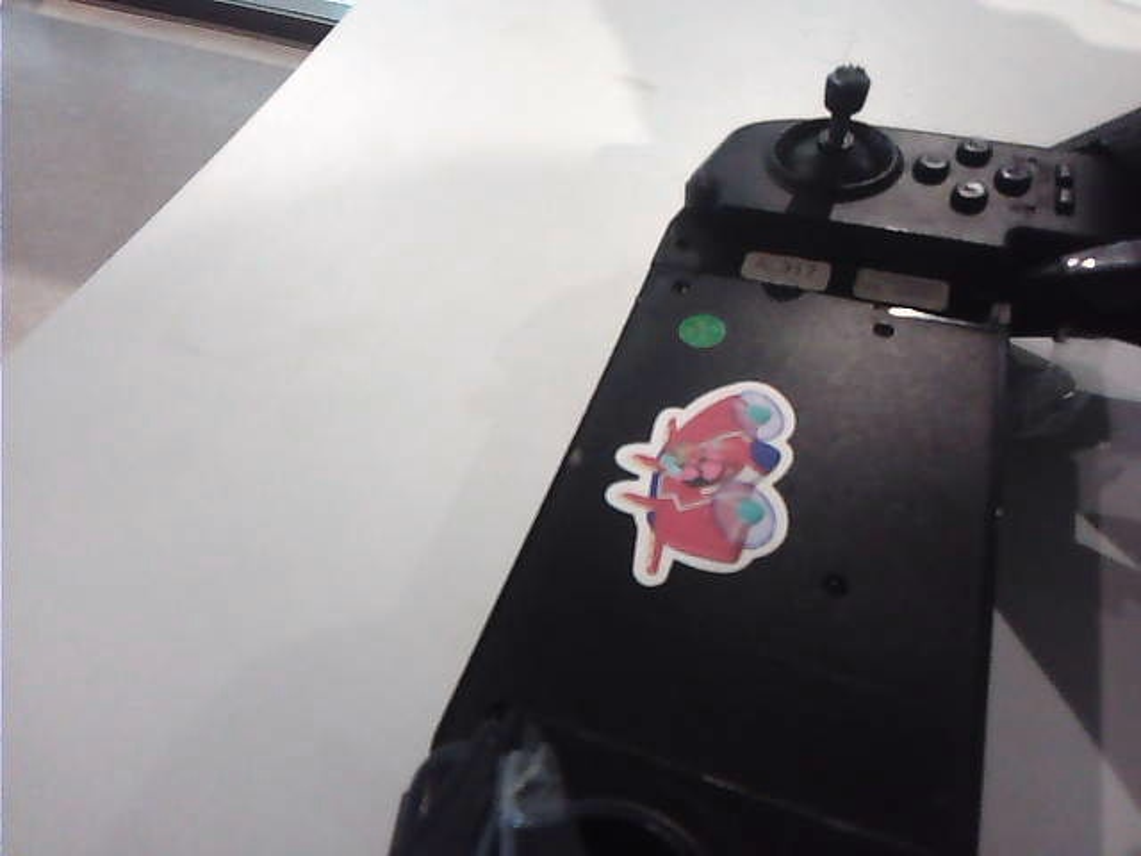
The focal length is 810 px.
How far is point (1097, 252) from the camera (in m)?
0.176
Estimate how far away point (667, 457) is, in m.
0.156
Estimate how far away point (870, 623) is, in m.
0.135
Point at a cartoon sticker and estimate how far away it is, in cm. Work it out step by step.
Location: (706, 509)
Endpoints: (630, 514), (792, 456)
Size in pixels = sqrt((792 - 630)**2 + (514 - 456)**2) = 172 px
Real size ~ 3.4 cm
Distance = focal length * real size / size in pixels = 810 * 3.4 / 172 = 16.0 cm
